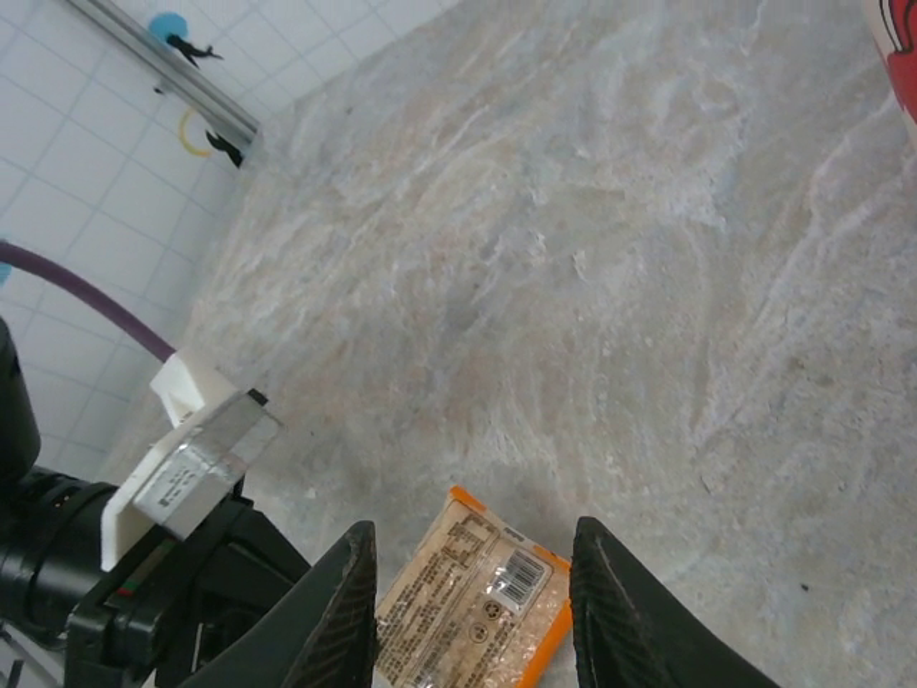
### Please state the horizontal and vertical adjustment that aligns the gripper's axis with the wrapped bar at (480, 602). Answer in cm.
right 0.4 and down 13.0

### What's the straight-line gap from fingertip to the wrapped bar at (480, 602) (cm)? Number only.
16.1

